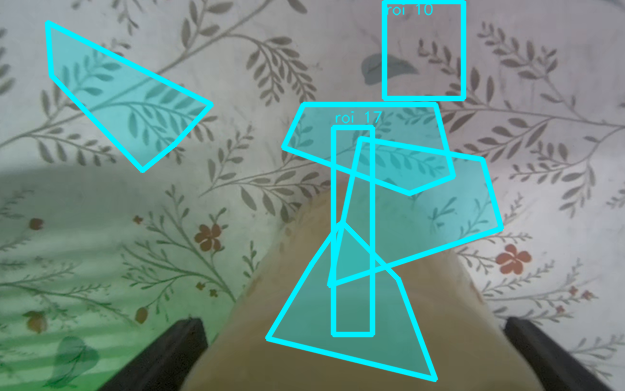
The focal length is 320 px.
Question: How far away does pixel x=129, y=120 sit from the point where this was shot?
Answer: About 15.0cm

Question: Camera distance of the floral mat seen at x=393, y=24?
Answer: About 12.3cm

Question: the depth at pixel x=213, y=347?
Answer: About 6.8cm

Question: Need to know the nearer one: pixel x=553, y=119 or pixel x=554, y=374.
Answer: Pixel x=554, y=374

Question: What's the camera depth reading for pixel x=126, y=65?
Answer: About 14.4cm

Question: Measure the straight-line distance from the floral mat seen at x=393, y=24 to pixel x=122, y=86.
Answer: About 11.9cm

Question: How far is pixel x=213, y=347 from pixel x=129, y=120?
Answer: About 11.8cm

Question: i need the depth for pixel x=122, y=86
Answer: About 14.7cm

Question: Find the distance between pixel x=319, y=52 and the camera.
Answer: About 13.1cm

